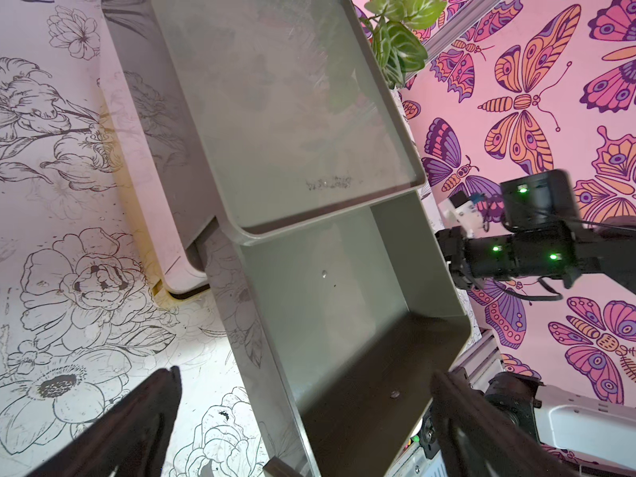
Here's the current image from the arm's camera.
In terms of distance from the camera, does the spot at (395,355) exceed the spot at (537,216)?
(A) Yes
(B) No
(B) No
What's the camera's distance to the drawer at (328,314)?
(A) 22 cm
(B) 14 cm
(A) 22 cm
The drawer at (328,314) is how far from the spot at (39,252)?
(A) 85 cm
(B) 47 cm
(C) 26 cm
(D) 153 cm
(C) 26 cm
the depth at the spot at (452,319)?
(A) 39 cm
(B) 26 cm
(B) 26 cm
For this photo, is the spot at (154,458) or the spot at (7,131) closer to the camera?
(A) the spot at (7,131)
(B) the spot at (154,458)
(B) the spot at (154,458)
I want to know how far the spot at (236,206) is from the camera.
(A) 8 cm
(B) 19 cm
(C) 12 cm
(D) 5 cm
(C) 12 cm
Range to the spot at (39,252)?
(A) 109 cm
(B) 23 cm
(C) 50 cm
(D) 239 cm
(B) 23 cm
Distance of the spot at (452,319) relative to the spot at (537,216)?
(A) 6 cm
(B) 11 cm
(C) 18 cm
(C) 18 cm
